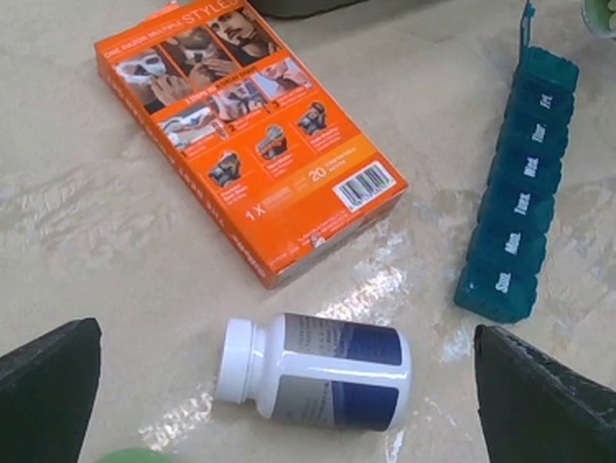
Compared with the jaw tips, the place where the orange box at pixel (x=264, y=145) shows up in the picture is higher.
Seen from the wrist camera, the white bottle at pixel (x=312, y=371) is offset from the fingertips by 0.5cm to the right.
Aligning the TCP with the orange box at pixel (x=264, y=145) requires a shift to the left.
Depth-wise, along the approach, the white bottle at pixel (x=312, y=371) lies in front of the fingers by 6.4cm.
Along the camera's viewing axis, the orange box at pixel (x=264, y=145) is 36.2cm out.
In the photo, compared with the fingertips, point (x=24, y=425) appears lower.
